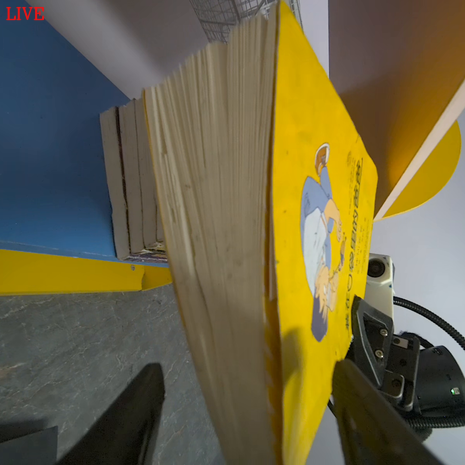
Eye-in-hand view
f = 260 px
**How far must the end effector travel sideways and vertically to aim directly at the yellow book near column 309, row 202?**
Right by 2.7 cm and up by 5.1 cm.

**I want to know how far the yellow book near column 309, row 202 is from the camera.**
10.1 cm.

